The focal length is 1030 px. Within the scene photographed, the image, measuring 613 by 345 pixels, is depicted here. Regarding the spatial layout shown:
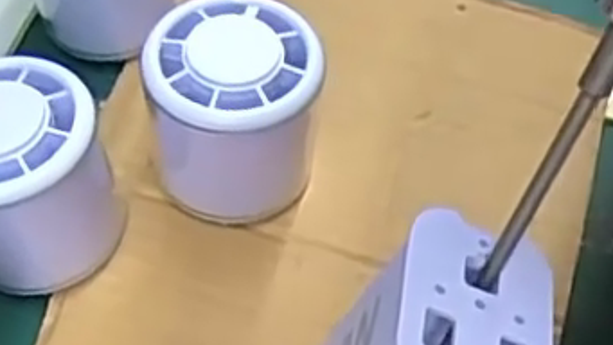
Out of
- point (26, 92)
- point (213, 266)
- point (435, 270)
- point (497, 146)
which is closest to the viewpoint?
point (435, 270)

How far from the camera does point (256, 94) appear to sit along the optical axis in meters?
0.318

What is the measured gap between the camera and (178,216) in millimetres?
358

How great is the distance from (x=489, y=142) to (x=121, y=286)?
147 millimetres

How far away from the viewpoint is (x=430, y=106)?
0.396 metres

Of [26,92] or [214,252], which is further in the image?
[214,252]

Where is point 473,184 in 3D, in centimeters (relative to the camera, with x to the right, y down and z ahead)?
(6.0, 0.4, 37.8)

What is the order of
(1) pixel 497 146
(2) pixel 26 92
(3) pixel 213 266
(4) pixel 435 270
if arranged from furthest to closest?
(1) pixel 497 146, (3) pixel 213 266, (2) pixel 26 92, (4) pixel 435 270

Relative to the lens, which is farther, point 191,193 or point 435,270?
point 191,193

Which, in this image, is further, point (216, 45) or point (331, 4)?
point (331, 4)

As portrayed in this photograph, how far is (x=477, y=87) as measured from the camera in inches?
15.90

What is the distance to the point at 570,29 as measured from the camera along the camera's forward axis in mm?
421

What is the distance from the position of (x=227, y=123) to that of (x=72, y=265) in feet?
0.238

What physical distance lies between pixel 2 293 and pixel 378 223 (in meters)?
0.131

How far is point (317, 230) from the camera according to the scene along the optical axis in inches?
14.17

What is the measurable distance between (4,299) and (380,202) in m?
0.134

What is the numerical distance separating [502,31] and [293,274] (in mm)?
141

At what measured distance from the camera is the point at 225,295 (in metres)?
0.343

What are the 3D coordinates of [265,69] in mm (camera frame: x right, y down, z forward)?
(-13, -32, 324)

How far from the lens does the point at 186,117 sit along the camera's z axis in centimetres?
31.5

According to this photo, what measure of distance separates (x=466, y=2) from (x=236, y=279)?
0.515ft

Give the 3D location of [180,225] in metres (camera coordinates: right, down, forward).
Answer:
(-0.044, 0.018, 0.356)

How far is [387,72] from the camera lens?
40.4 cm
